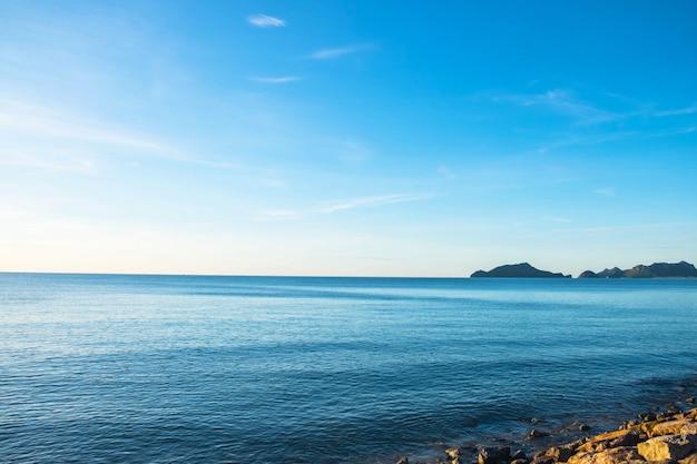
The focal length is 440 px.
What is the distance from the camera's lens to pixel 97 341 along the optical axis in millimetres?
62000

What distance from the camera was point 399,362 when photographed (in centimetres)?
5012

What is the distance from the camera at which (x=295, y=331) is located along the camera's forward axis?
75250mm

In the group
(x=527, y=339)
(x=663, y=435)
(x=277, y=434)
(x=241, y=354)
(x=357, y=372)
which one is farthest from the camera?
(x=527, y=339)

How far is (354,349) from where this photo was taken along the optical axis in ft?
189

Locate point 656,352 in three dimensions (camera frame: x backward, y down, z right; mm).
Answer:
(-58469, 15879, 40653)

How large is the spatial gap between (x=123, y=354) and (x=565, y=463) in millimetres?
48648

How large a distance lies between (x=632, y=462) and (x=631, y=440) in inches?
212

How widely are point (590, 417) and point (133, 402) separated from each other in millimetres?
35294

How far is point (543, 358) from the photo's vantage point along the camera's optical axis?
53.3m

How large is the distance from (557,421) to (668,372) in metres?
24.4

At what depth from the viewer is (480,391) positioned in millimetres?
38938

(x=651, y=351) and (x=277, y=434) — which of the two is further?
(x=651, y=351)

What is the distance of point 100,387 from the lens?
38.8m

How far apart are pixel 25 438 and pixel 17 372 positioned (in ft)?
66.9

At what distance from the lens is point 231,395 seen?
37.0 m

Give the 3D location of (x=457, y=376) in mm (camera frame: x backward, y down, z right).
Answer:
(-43562, 14241, 10681)

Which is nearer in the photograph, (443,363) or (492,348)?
(443,363)

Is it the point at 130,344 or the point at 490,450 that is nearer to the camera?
the point at 490,450

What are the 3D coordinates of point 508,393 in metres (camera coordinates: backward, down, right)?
(-38.56, 14.06, 13.92)

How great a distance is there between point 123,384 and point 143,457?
54.2 feet

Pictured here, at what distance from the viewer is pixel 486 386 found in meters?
40.2

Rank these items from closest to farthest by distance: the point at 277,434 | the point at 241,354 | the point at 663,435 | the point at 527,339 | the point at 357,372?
the point at 663,435, the point at 277,434, the point at 357,372, the point at 241,354, the point at 527,339
